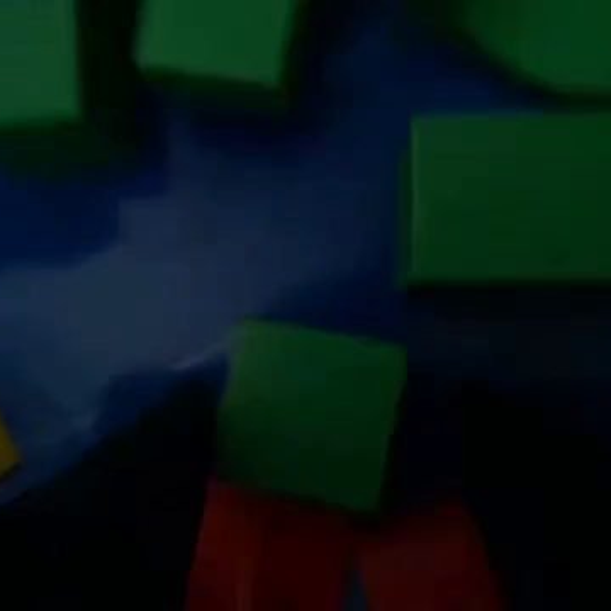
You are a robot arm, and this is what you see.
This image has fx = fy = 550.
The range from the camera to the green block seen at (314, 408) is 4.1 inches.
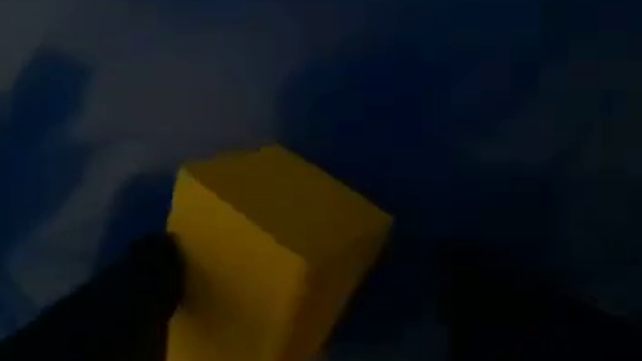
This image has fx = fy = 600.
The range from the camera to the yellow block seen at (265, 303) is 3.6 inches.
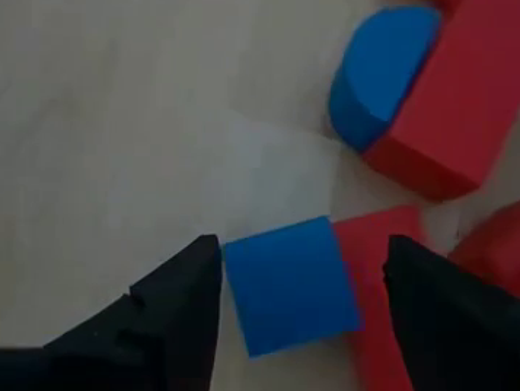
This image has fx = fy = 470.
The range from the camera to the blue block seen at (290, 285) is 4.9 inches.
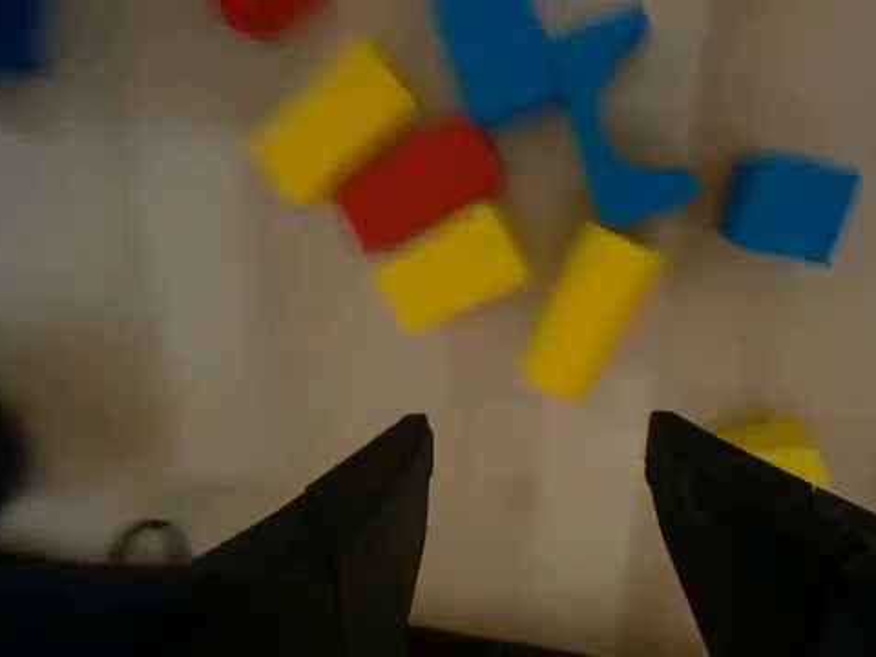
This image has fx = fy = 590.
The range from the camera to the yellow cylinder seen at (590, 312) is 8.0 inches.
